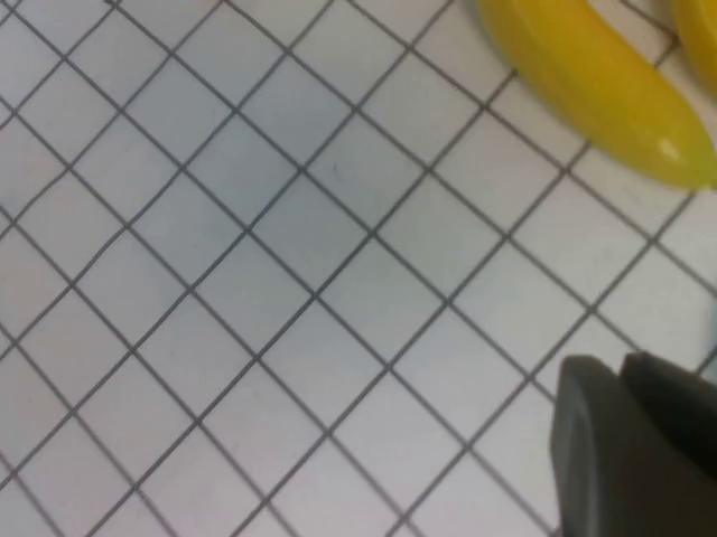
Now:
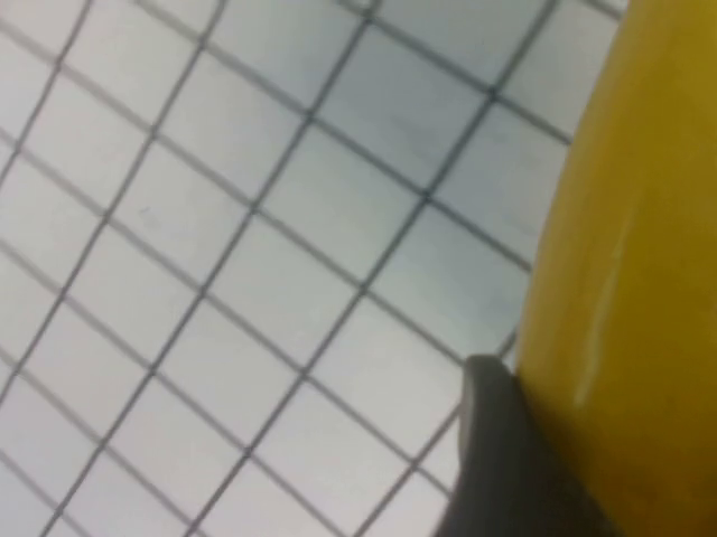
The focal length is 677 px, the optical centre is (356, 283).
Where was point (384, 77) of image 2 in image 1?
[533, 107]
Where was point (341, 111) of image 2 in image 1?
[499, 126]
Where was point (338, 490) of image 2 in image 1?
[473, 401]
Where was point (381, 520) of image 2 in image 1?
[508, 424]
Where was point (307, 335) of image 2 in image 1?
[458, 280]
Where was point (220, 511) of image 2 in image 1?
[364, 421]
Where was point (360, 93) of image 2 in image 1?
[514, 115]
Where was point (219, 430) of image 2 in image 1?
[372, 353]
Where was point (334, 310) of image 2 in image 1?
[482, 262]
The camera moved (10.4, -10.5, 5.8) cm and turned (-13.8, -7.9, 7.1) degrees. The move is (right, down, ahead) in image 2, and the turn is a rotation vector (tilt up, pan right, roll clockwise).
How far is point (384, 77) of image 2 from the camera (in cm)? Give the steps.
In image 1: (533, 107)
Lens distortion: small
Corrected for the turn = (533, 107) rotated by (13.8, 7.9, -7.1) degrees = (624, -128)
Shift in x = 624 − 384 = 240 px
Pixels from centre = 624 − 356 = 268 px
Depth = (focal length × move right − pixels from centre × move ahead) ÷ shift = (677 × 10.4 − 268 × 5.8) ÷ 240 = (7040.8 − 1554.4) ÷ 240 = 5486.4 ÷ 240 = 22.9 cm
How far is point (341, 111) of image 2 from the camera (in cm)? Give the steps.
In image 1: (499, 126)
Lens distortion: small
Corrected for the turn = (499, 126) rotated by (13.8, 7.9, -7.1) degrees = (585, -96)
Shift in x = 585 − 341 = 244 px
Pixels from centre = 585 − 356 = 229 px
Depth = (focal length × move right − pixels from centre × move ahead) ÷ shift = (677 × 10.4 − 229 × 5.8) ÷ 244 = (7040.8 − 1328.2) ÷ 244 = 5712.6 ÷ 244 = 23.4 cm
